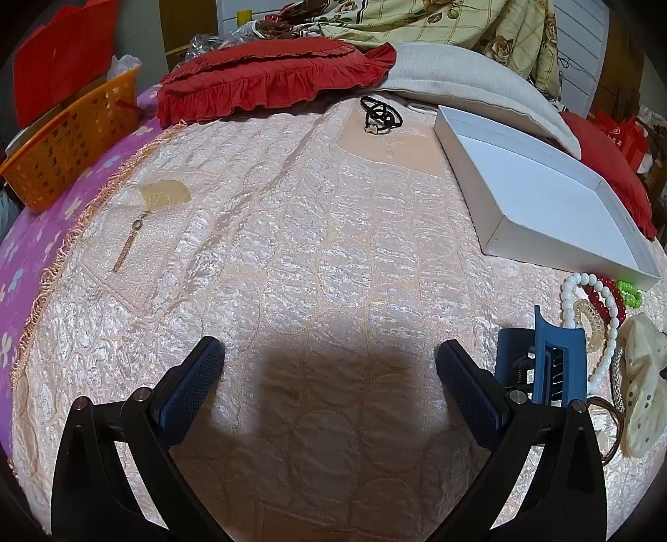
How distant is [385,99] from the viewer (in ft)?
0.97

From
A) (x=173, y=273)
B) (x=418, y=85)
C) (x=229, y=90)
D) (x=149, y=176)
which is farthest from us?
(x=418, y=85)

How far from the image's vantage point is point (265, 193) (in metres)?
0.17

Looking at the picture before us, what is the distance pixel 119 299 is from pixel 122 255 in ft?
0.13

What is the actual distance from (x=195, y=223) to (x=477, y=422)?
0.622 feet

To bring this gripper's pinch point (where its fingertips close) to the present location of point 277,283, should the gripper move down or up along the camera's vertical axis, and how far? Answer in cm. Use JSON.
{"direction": "up", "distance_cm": 2.9}

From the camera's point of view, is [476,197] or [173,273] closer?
[173,273]

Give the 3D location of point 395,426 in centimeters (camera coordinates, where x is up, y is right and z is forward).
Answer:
(-6.4, 2.8, 9.1)

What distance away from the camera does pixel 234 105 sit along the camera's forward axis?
24.2 centimetres

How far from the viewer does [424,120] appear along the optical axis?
0.937ft

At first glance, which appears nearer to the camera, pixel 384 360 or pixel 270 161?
pixel 384 360

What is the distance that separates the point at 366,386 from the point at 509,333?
0.283 ft

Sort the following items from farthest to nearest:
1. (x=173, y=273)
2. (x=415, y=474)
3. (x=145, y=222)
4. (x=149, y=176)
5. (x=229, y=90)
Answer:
(x=229, y=90) > (x=149, y=176) > (x=145, y=222) > (x=173, y=273) > (x=415, y=474)

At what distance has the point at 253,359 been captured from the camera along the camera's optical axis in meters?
0.11

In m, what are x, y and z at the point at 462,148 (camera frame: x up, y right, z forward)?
(0.105, 0.112, 0.178)

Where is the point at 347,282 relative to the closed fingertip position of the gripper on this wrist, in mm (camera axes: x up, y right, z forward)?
(30, 9, 3)

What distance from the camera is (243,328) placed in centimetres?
11.6

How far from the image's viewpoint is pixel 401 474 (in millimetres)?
78

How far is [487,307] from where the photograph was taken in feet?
0.41

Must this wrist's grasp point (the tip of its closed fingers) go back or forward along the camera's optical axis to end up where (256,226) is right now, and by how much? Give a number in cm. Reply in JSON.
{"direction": "forward", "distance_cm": 2.4}

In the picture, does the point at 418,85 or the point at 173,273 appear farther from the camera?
the point at 418,85

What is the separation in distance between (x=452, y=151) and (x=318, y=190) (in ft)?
0.46

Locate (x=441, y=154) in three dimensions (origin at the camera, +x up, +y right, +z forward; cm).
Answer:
(12.3, 11.5, 22.8)

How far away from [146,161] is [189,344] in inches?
9.78

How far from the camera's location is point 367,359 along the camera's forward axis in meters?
0.11

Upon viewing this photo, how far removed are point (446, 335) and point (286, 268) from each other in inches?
3.57

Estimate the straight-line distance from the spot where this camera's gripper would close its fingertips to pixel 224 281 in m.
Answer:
0.06
